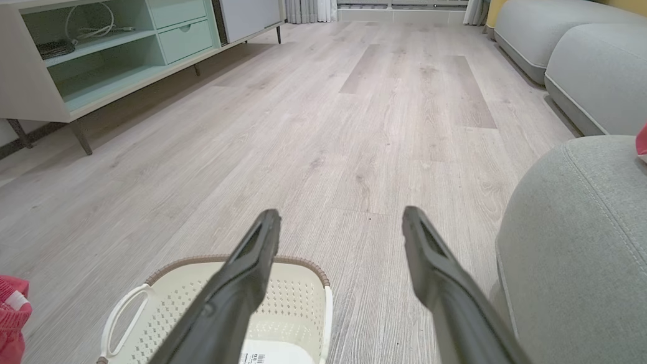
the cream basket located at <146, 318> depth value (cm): 50
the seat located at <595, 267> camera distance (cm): 31
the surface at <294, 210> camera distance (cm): 89
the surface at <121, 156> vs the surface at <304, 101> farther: surface at <304, 101>
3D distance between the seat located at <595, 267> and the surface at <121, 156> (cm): 140
